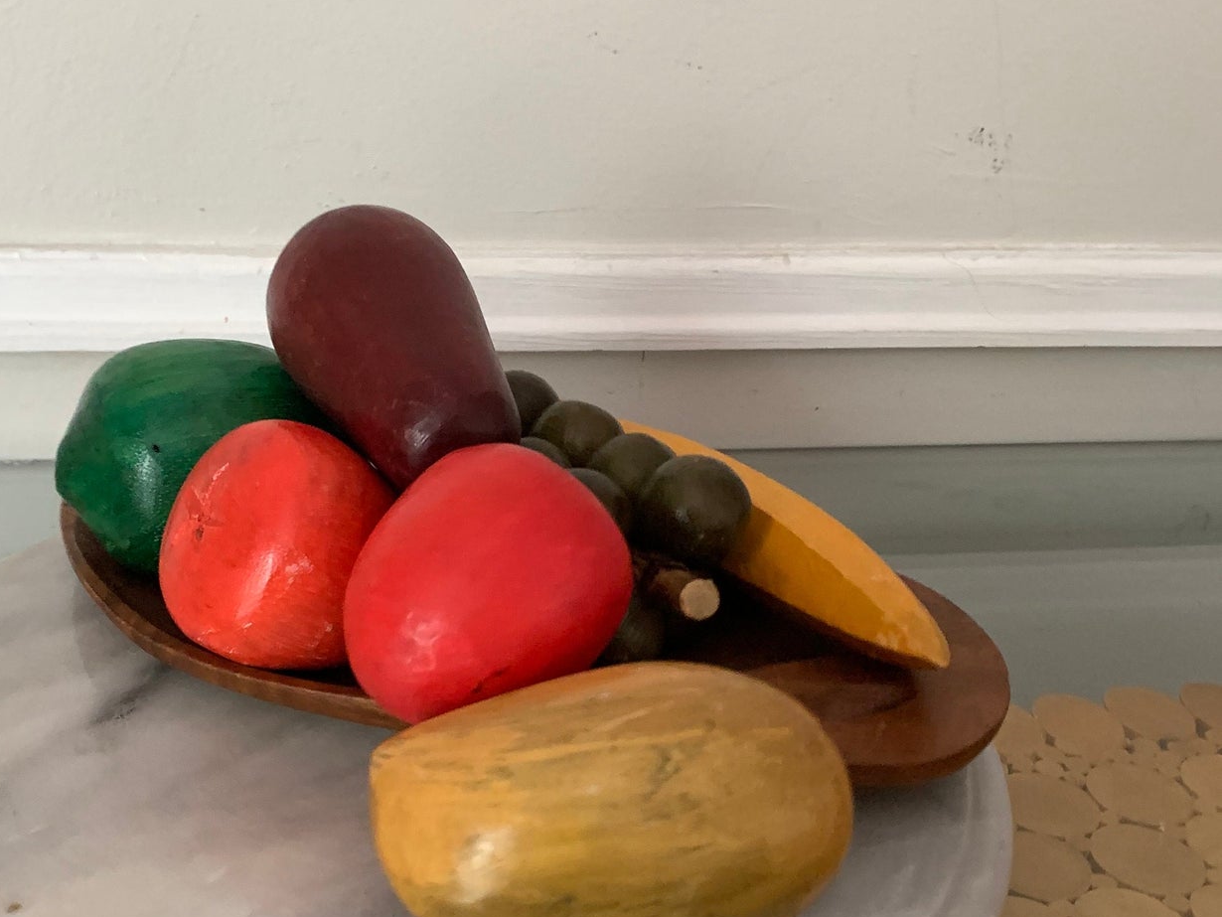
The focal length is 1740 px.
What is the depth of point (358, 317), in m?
0.533
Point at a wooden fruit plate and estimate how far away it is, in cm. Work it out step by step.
Location: (742, 636)
Edge pixels: (91, 597), (1002, 704)
Size in pixels = √((1002 - 91)² + (704 - 597)²) = 917 px
True size ≈ 26.4 cm
Depth = focal length · true size / size in pixels = 1740 · 26.4 / 917 = 50.1 cm
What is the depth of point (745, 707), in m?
0.409
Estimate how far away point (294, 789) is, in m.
0.482
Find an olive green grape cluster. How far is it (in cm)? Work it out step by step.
Location: (637, 496)
Edge pixels: (518, 370), (687, 565)
Size in pixels = √((687 - 518)² + (565 - 370)²) = 258 px
True size ≈ 7.5 cm
Depth = focal length · true size / size in pixels = 1740 · 7.5 / 258 = 50.6 cm
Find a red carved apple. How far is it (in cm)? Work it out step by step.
Location: (484, 584)
Edge pixels: (354, 669), (602, 508)
Size in pixels = √((602 - 354)² + (669 - 508)²) = 296 px
True size ≈ 7.6 cm
Depth = focal length · true size / size in pixels = 1740 · 7.6 / 296 = 44.7 cm
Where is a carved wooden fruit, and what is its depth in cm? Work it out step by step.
Location: (612, 812)
Edge pixels: (375, 831), (849, 797)
Size in pixels = √((849 - 375)² + (831 - 797)²) = 475 px
True size ≈ 10.9 cm
Depth = focal length · true size / size in pixels = 1740 · 10.9 / 475 = 39.9 cm
